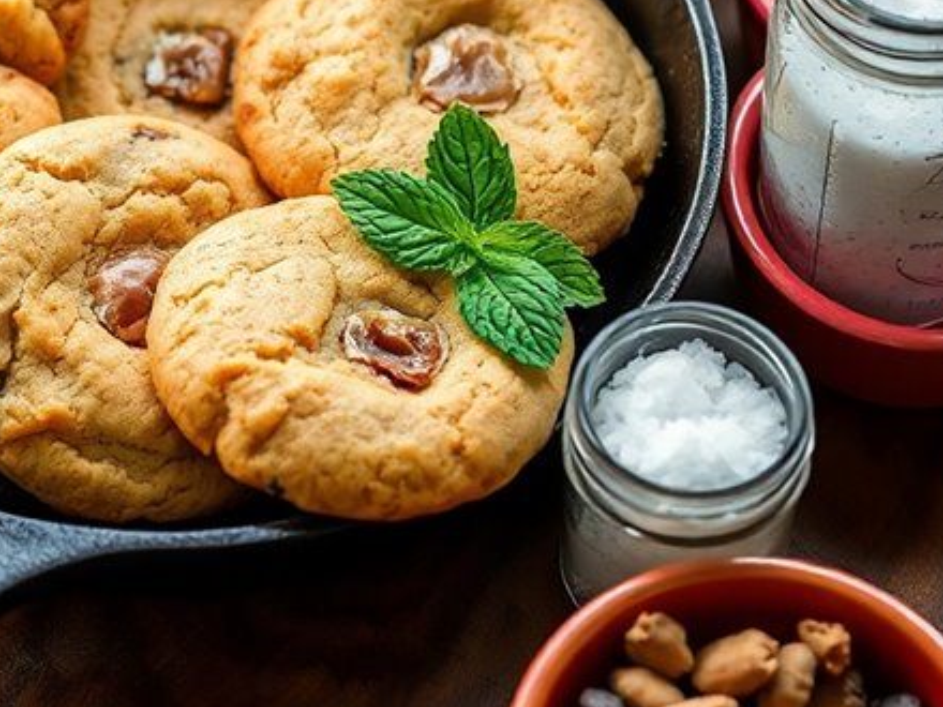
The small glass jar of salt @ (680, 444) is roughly 5 cm across.
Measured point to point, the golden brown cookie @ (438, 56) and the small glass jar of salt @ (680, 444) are 11 cm apart.
